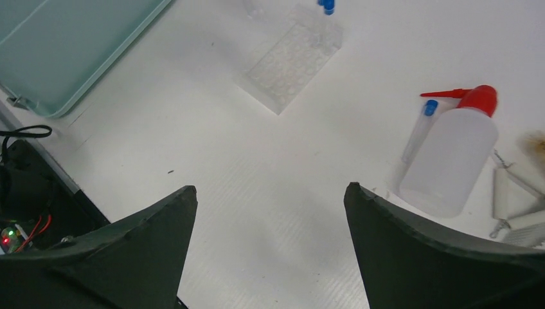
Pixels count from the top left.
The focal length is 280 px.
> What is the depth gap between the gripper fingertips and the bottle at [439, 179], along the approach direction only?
About 0.069 m.
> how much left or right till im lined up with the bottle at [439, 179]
About 0.160 m right, I think.
